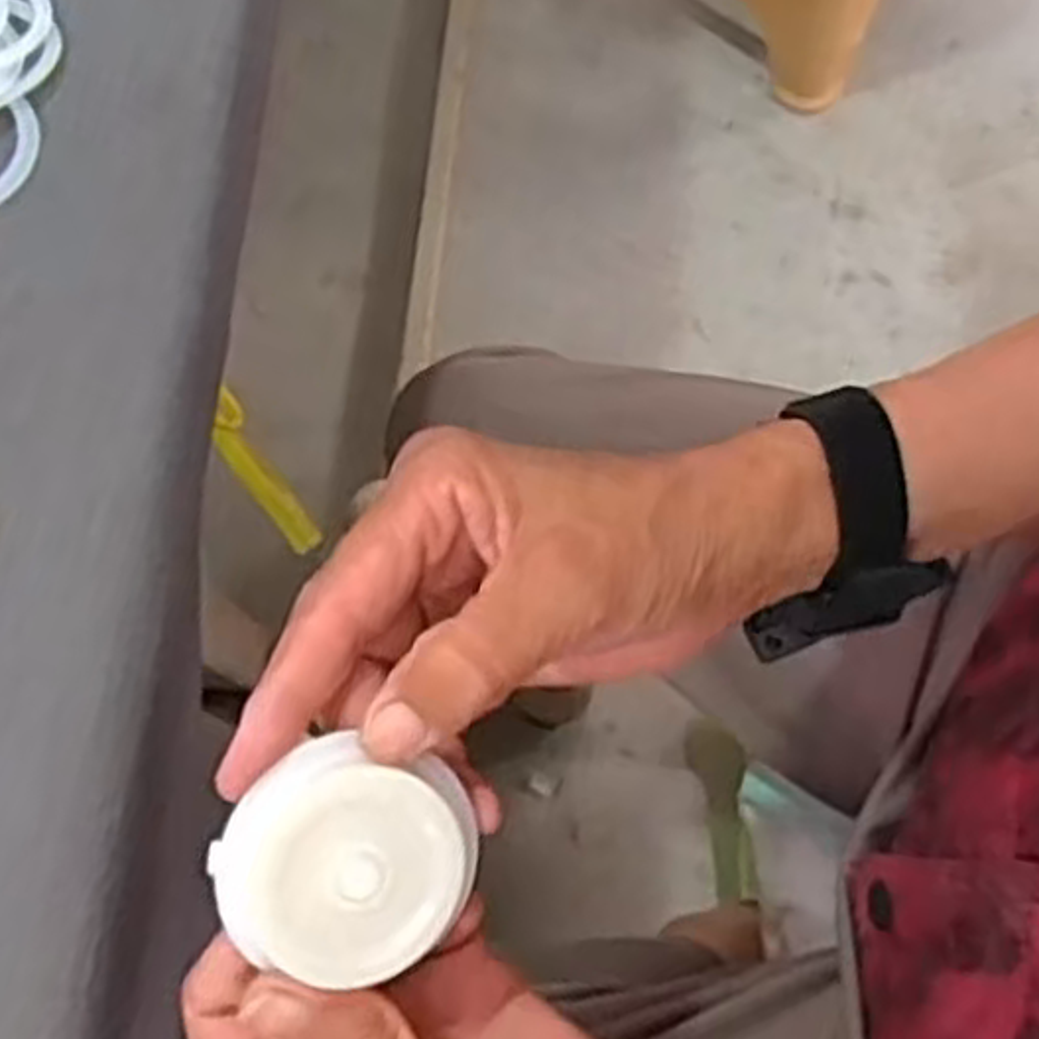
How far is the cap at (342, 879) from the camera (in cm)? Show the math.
Endpoints: (205, 862), (478, 862)
Physical size ≈ 6.3 cm
Size in the image = 478 − 205 = 273 px
Focal length ≈ 1290 px
Distance = focal length × physical size ÷ size in the image = 1290 × 6.3 ÷ 273 = 29.8 cm
